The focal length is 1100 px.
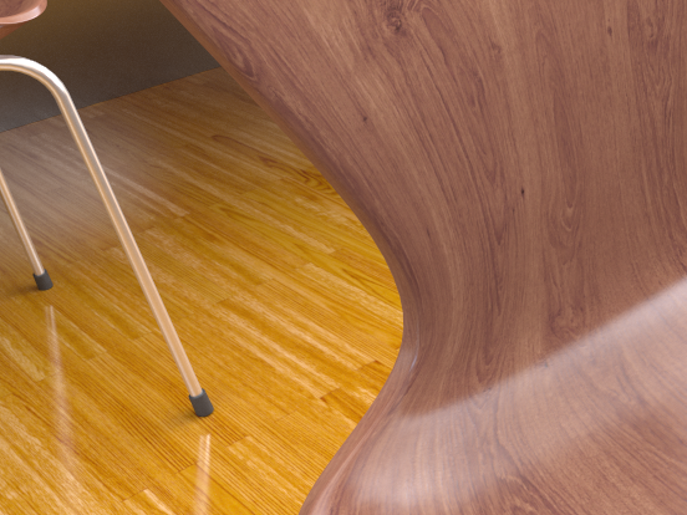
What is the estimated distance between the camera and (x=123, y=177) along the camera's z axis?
1612 mm

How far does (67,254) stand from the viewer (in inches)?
55.3

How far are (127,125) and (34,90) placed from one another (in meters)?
0.17

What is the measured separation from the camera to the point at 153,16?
1932 millimetres

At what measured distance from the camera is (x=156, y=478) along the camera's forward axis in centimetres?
99

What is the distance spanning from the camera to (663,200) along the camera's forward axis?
1.40ft

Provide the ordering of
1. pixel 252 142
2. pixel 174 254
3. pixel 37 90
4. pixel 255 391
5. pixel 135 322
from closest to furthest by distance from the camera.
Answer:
pixel 255 391, pixel 135 322, pixel 174 254, pixel 252 142, pixel 37 90

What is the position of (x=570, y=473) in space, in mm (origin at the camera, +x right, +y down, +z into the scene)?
(75, 72, 362)

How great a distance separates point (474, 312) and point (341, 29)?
0.36 ft

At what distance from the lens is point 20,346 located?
47.8 inches

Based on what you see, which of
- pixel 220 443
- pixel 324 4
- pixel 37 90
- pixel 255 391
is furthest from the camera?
pixel 37 90

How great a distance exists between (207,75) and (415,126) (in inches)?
67.2

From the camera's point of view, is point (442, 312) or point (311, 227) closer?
point (442, 312)

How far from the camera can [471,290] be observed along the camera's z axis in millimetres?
373

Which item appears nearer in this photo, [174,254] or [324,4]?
[324,4]

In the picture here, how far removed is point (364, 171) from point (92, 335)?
93 centimetres

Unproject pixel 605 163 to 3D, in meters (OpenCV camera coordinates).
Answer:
(0.10, -0.03, 0.40)

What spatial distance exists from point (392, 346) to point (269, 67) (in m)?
0.84

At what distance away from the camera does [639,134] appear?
412 millimetres

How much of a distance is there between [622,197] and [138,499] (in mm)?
659

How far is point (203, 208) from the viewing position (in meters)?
1.49

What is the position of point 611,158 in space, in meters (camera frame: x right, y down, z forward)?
(0.10, -0.04, 0.41)

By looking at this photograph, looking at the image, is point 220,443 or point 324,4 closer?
point 324,4
